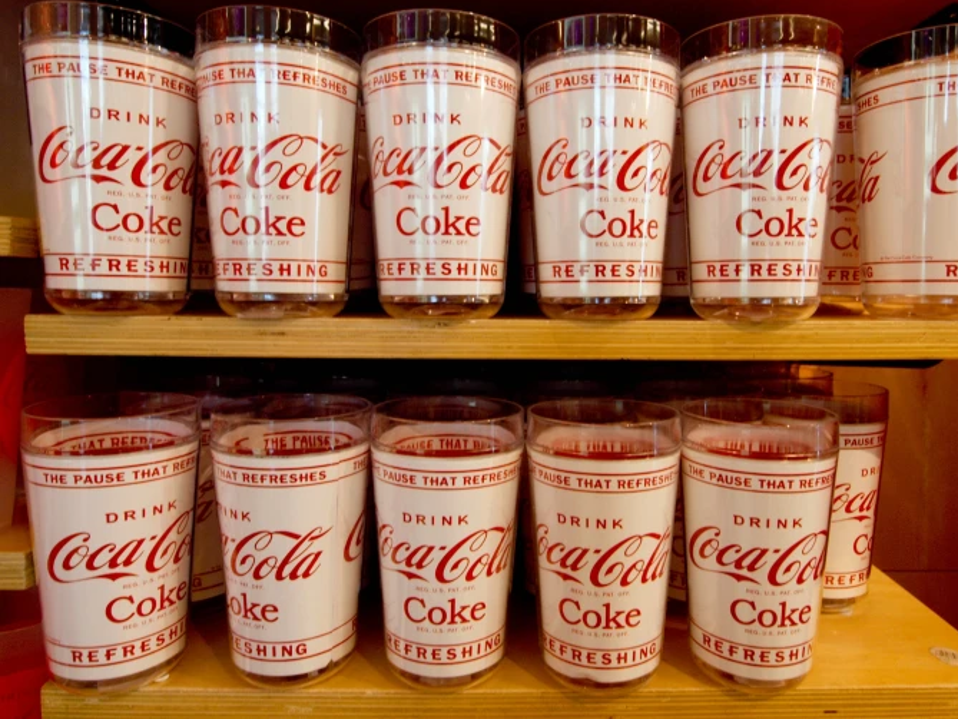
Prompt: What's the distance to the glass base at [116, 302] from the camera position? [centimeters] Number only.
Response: 38.3

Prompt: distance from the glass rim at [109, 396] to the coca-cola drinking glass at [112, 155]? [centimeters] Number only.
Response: 14.1

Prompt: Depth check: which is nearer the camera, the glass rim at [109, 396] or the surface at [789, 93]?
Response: surface at [789, 93]

